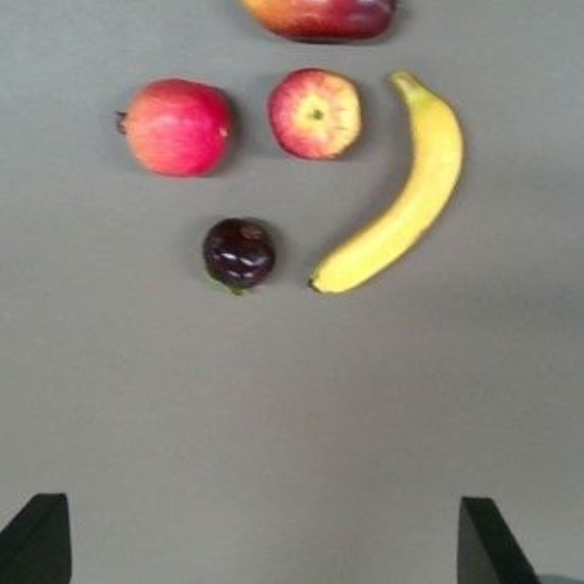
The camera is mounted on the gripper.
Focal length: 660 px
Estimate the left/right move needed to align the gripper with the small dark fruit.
Probably 44 mm to the left.

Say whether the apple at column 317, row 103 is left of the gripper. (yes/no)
no

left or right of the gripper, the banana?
Pretty sure it's right.

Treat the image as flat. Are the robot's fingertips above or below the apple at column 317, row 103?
The robot's fingertips appear below the apple at column 317, row 103 in the image.

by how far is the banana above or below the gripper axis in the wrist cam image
Just 96 mm up.

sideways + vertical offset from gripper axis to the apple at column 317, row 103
Move the gripper 19 mm to the right and 165 mm up.

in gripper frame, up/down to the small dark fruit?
That's 57 mm up, gripper frame.

